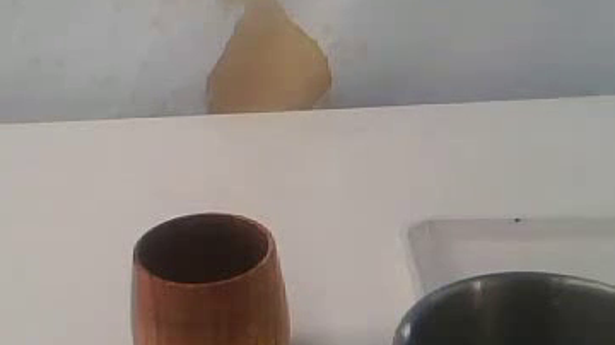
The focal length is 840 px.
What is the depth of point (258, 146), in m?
0.659
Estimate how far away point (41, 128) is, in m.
0.716
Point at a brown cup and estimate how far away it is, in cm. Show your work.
Position in the image: (209, 303)
Edge pixels: (132, 319), (285, 288)
Apparent size = √((285 - 132)² + (319 - 288)²) = 156 px
Actual size ≈ 7.0 cm
Distance from the camera = focal length · actual size / apparent size = 840 · 7.0 / 156 = 37.7 cm
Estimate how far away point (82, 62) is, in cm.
71.5
